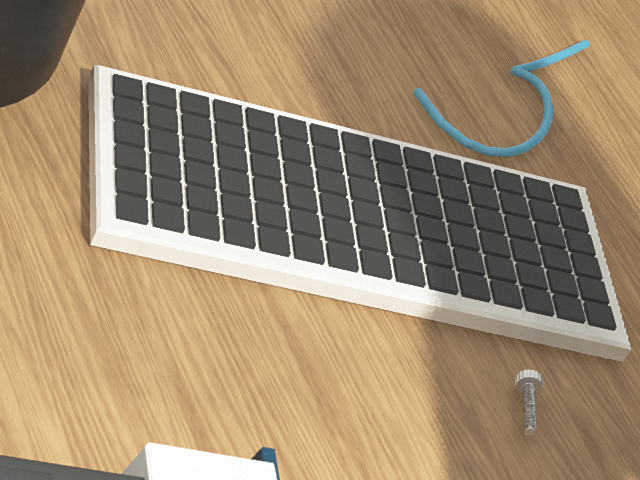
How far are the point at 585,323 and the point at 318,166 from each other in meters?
0.17

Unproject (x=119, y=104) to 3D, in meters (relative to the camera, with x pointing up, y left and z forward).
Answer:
(0.071, 0.105, 1.019)

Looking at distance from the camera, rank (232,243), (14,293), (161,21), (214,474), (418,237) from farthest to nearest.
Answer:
(161,21) → (418,237) → (232,243) → (14,293) → (214,474)

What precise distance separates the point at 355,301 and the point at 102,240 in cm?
13.7

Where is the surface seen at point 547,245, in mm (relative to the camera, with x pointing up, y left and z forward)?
(-3, -127, 1080)

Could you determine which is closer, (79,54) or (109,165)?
(109,165)

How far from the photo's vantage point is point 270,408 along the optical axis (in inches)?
36.45

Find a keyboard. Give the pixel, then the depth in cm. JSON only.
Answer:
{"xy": [345, 215], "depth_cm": 102.6}

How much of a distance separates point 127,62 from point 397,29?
0.675 feet

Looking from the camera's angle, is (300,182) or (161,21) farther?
(161,21)

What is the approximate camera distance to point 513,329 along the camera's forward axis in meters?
1.03

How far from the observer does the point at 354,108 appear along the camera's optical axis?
1.13 m

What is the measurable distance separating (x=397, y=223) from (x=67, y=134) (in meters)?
0.18

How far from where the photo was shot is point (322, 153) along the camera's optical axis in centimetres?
105.7

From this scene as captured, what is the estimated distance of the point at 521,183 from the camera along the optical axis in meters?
1.11

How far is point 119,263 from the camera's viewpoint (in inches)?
37.68

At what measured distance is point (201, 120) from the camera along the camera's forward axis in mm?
1036

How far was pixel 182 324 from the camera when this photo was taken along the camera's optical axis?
0.94m
